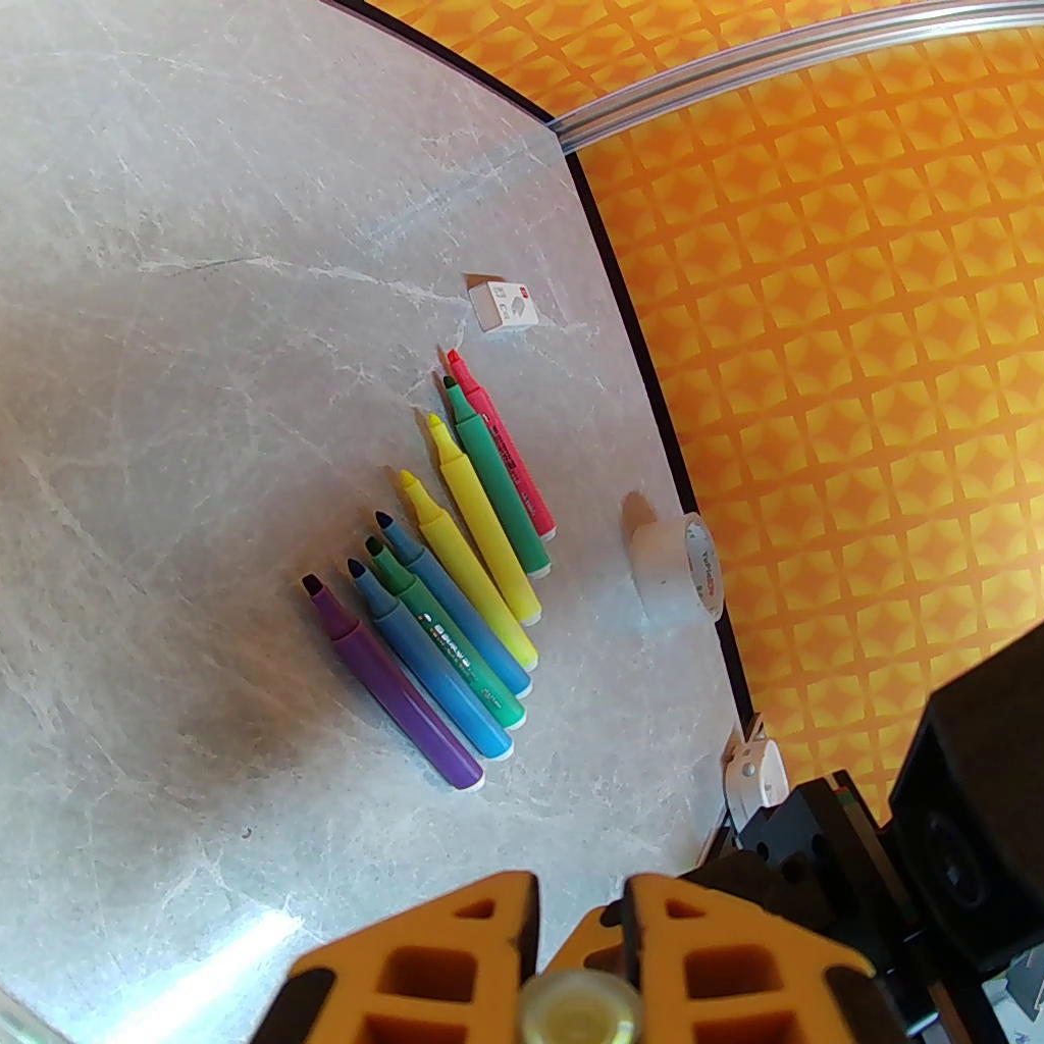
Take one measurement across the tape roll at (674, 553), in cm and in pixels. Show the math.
Actual span ≈ 8.4 cm
Opposite edges: (664, 519), (689, 623)
Span in the image = √((689 - 664)² + (623 - 519)²) = 107 px
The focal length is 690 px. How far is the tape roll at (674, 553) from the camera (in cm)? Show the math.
Distance = focal length × actual span / span in the image = 690 × 8.4 / 107 = 54.2 cm
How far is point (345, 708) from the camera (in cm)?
25.3
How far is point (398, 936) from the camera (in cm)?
6.8
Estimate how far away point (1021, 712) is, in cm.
7.6
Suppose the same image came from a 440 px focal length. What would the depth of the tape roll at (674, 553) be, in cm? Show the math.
Distance = focal length × actual span / span in the image = 440 × 8.4 / 107 = 34.5 cm
